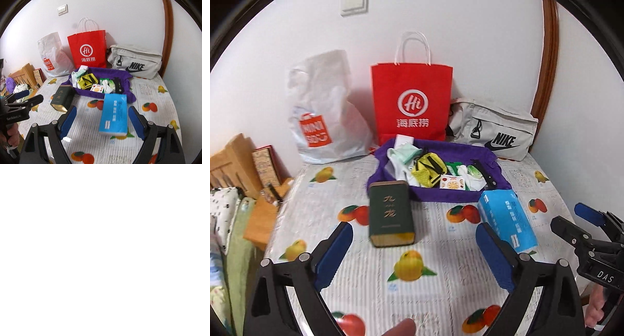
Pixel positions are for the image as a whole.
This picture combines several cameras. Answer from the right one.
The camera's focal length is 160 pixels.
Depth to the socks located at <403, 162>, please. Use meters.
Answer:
0.387 meters.
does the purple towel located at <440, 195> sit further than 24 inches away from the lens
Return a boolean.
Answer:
False
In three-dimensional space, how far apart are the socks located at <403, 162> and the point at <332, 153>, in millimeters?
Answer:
214 millimeters.
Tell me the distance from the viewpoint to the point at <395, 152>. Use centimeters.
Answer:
39.4 centimeters.
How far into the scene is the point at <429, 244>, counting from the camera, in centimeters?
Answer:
29.5 centimeters.
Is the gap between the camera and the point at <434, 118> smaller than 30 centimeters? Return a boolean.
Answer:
False
